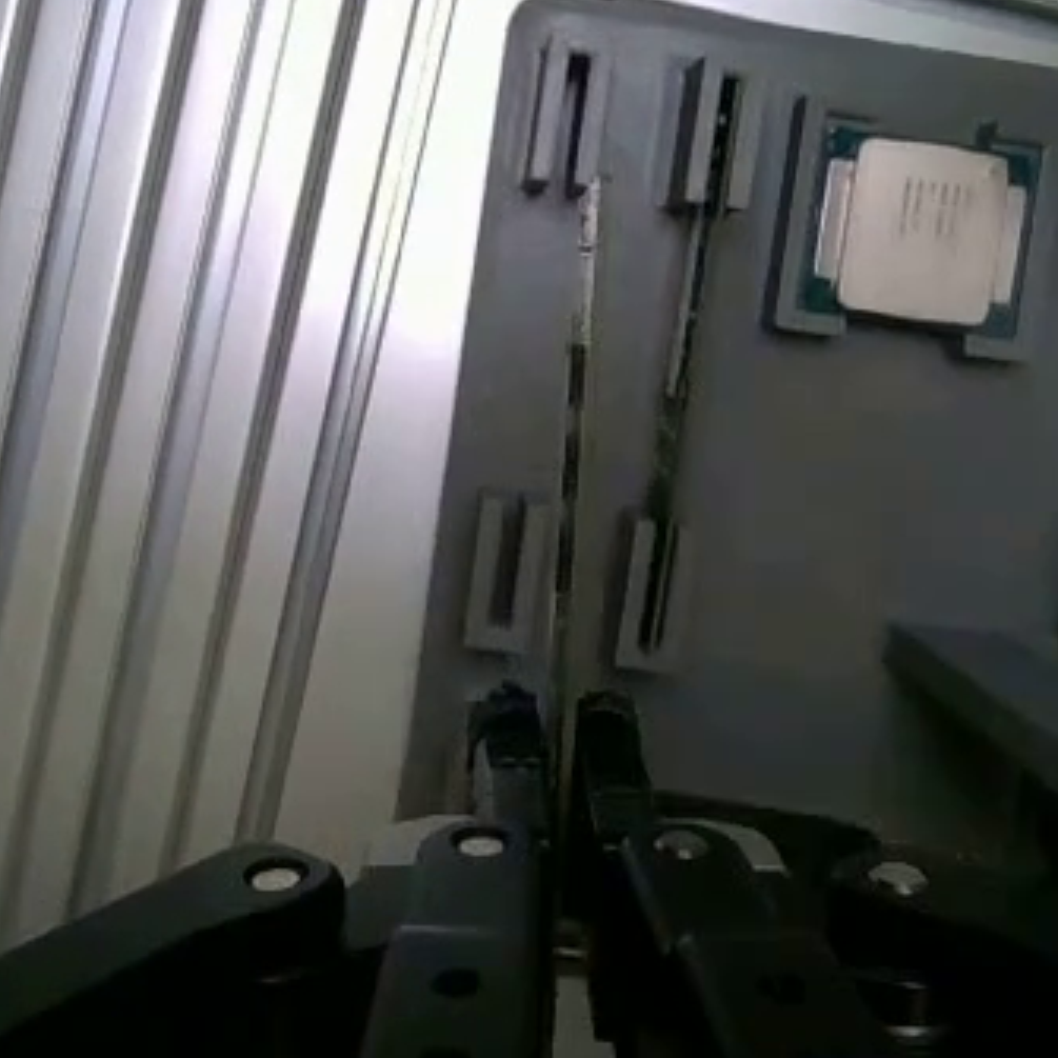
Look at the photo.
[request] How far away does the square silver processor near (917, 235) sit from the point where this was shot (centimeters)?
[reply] Around 29.6 centimeters
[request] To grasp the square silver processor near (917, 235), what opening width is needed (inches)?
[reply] Around 1.9 inches
